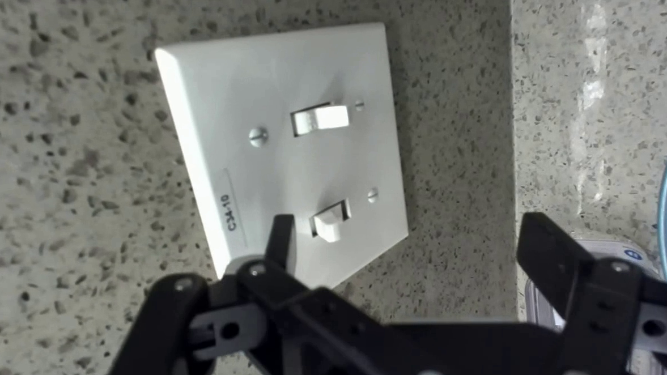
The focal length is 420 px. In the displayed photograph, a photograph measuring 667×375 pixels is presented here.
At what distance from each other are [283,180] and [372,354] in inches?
3.94

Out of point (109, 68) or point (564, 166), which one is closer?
point (109, 68)

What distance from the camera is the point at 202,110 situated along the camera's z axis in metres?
0.139

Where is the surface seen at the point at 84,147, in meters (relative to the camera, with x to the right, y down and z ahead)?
(-0.071, -0.011, 0.119)

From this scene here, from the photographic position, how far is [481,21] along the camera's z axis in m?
0.275

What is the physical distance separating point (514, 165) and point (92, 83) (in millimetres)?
309

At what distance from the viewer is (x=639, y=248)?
0.941ft

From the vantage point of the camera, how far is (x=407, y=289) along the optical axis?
0.248m

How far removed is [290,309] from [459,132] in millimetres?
213

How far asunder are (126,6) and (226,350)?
0.104m

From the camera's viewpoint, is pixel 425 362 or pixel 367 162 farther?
pixel 367 162

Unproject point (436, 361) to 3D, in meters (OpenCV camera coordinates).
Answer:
(0.018, 0.031, 0.074)

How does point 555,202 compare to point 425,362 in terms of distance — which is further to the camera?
point 555,202

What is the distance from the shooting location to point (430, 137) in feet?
0.815

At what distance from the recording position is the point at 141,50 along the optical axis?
0.127 m

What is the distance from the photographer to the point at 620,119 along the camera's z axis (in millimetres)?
279

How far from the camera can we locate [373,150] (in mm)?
206

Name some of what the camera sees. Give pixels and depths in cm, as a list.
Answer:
- wall [80, 160]: 11.9 cm
- switch plate [272, 171]: 16.2 cm
